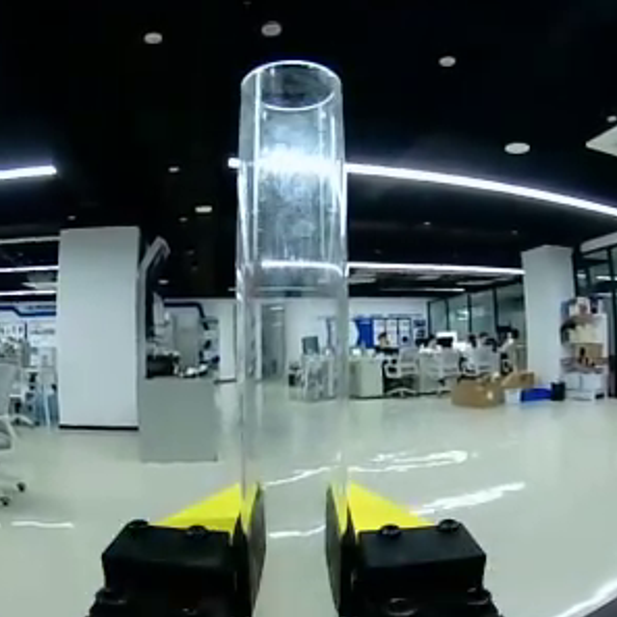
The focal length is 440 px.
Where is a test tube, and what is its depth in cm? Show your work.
Location: (289, 140)
Endpoints: (242, 437), (341, 435)
Apparent size = √((341 − 242)² + (437 − 435)²) = 99 px
True size ≈ 2.1 cm
Distance = focal length × true size / apparent size = 440 × 2.1 / 99 = 9.3 cm
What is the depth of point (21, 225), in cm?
450.9
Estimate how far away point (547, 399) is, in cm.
542.9
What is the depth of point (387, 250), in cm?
556.6
